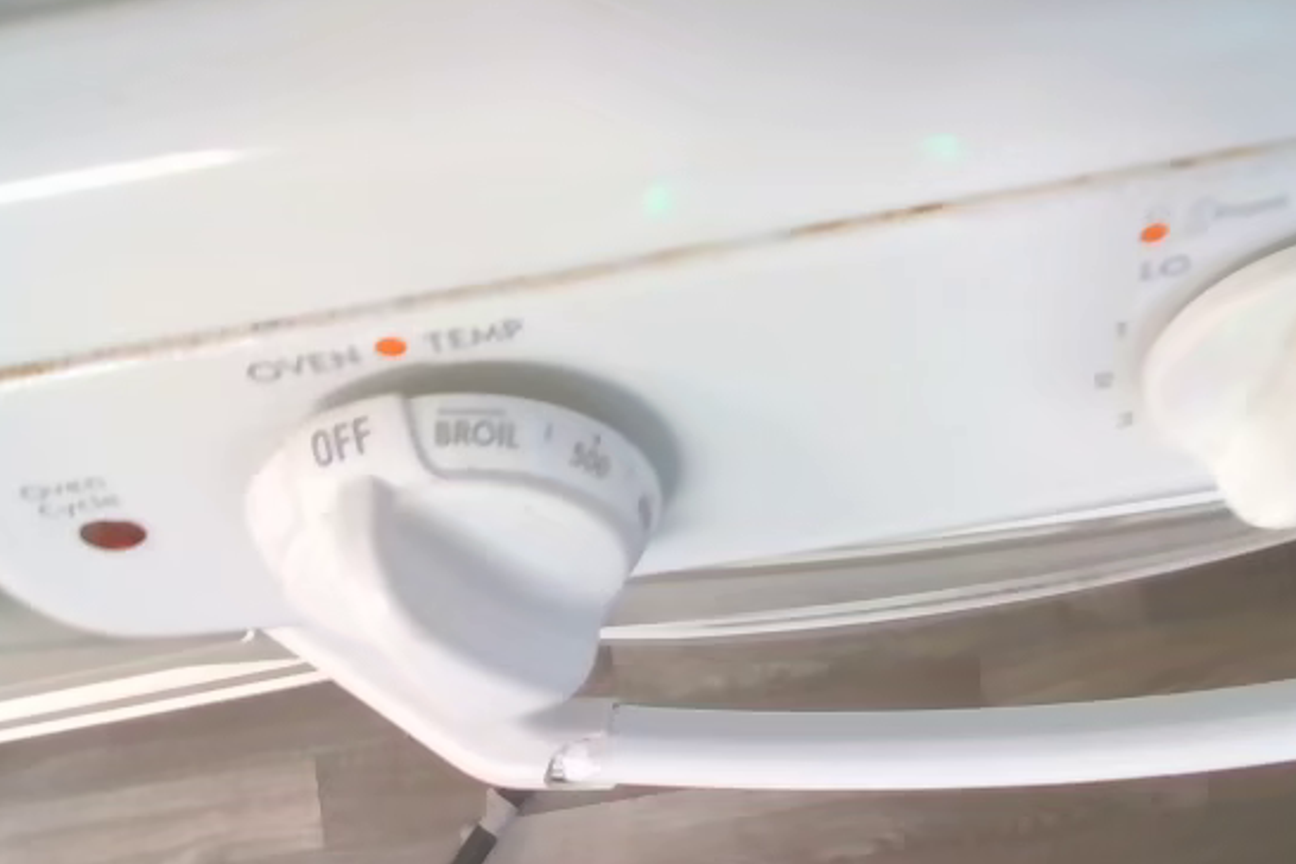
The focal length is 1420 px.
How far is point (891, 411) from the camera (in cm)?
22.4
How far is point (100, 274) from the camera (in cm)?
18.0
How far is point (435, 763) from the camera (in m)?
1.08
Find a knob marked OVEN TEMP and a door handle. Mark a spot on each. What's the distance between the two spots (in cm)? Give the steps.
Knob marked OVEN TEMP: pixel (442, 566), depth: about 19.9 cm
Door handle: pixel (1024, 732), depth: about 30.0 cm
Difference across the image: about 11.2 cm
Depth difference = 30.0 - 19.9 = 10.1 cm
Total distance = sqrt(difference across the image^2 + depth difference^2) = sqrt(11.2^2 + 10.1^2) = 15.1 cm
